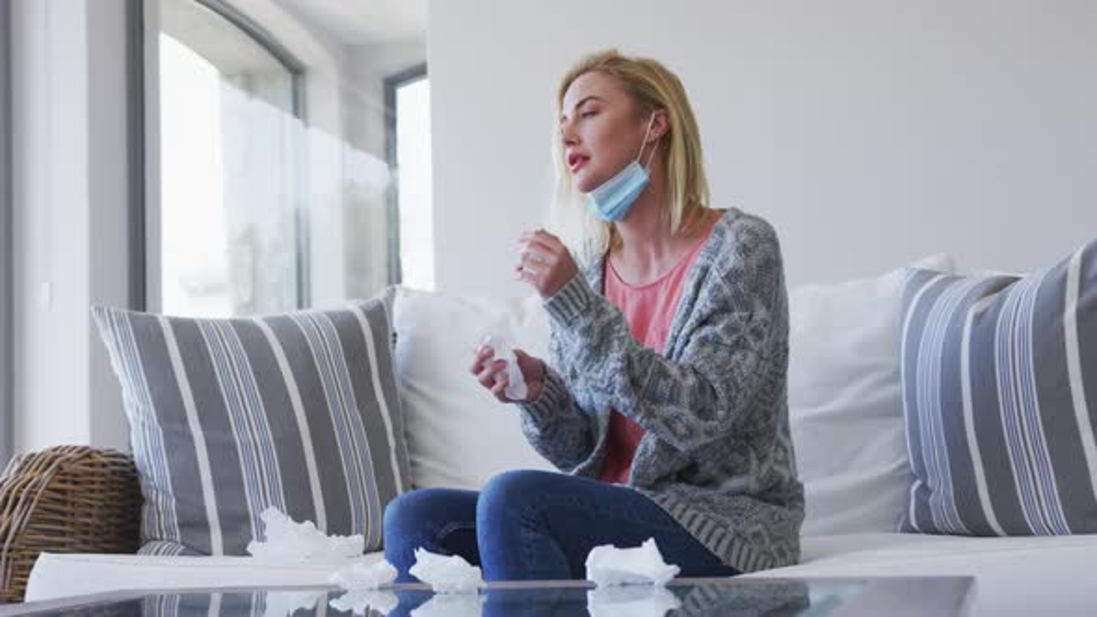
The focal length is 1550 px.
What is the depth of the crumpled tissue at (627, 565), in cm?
132.6
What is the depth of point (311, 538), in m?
1.991
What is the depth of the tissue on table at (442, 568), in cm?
131.6
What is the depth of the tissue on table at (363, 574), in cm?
136.2
